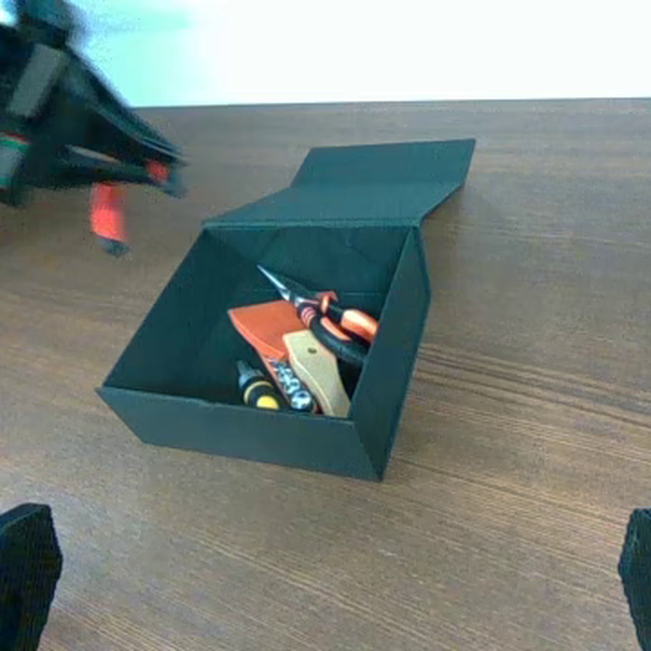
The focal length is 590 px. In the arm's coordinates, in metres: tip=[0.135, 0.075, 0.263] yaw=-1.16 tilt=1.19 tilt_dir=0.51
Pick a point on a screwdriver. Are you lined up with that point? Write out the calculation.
Screwdriver: at (333, 337)
Spot straight below the gripper: below the image
Gap right in the image ≈ -0.069 m
Gap up in the image ≈ 0.273 m
Image right, in the arm's axes = (cos(yaw), sin(yaw)) = (cos(-1.16), sin(-1.16)) = (0.399, -0.917)
Image up, in the arm's axes = (-sin(yaw), cos(yaw)) = (0.917, 0.399)
Move = gap right × image right + gap up × image up = -0.069 × (0.399, -0.917) + 0.273 × (0.917, 0.399) = (0.223, 0.172) m
Goal = tip + move = (0.135, 0.075) + (0.223, 0.172) = (0.358, 0.247) m
Distance to move = √(0.223² + 0.172²) = 0.282 m
Lined up (within 0.02 m)? 0.282 ≥ 0.02, so no
